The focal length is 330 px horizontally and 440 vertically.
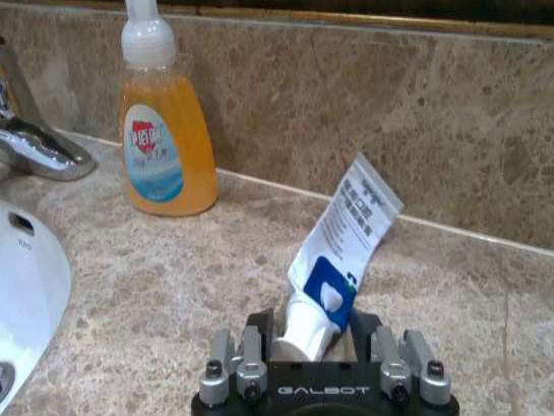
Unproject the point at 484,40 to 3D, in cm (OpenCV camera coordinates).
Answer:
(15.1, -9.2, 23.3)

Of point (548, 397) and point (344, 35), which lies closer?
point (548, 397)

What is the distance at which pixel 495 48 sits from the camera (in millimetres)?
231

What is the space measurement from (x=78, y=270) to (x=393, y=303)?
251mm

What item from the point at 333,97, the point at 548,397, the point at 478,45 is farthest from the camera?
the point at 333,97

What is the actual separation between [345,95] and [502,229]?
0.527ft

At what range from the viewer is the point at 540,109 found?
23.1cm

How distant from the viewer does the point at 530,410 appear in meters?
0.17

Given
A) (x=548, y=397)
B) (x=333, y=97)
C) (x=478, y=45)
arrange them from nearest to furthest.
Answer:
(x=548, y=397)
(x=478, y=45)
(x=333, y=97)

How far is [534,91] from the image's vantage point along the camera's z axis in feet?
0.75

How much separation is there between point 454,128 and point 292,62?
147 millimetres

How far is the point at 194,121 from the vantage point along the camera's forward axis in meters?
0.31

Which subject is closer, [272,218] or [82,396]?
[82,396]

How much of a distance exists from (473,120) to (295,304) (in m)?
0.18

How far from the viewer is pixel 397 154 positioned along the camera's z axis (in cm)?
28.9

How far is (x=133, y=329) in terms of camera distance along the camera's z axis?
0.23 meters

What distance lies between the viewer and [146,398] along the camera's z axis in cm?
19.5

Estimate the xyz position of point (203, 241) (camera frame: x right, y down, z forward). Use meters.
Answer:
(-0.064, 0.022, 0.295)

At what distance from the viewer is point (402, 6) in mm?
251

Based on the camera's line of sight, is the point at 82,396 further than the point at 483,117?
No

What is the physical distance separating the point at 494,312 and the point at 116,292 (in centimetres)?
27.8

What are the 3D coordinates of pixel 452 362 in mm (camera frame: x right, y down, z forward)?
(110, 72, 197)

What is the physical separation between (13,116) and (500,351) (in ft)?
1.60
